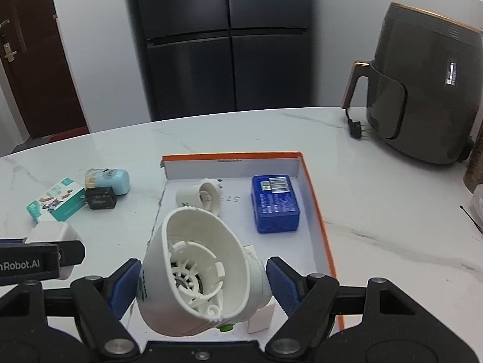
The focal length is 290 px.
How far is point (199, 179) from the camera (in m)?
0.484
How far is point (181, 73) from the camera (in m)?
1.316
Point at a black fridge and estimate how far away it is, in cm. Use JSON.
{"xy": [220, 0], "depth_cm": 109.6}
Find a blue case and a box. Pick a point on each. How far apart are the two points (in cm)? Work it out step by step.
Blue case: at (273, 198), depth ≈ 38.3 cm
Box: at (66, 197), depth ≈ 44.8 cm
Offset across the image ≈ 33.0 cm
Depth offset = 44.8 - 38.3 = 6.5 cm
Total distance = √(offset across the image² + depth offset²) = √(33.0² + 6.5²) = 33.6 cm
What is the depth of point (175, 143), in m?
0.595
